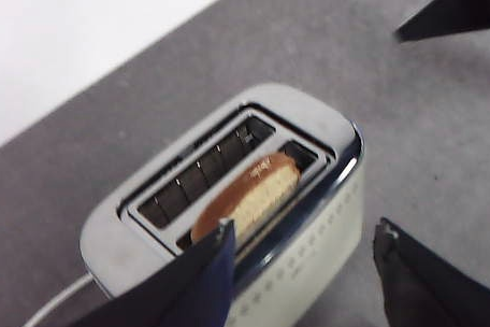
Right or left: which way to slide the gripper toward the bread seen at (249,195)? Left
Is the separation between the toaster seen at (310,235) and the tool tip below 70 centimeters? Yes
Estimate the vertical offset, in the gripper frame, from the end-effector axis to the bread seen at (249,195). 9.7 centimeters down
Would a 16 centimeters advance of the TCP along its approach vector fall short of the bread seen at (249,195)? Yes
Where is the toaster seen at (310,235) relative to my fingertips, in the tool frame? 0.4 centimeters to the right / 15.1 centimeters down / 24.4 centimeters forward
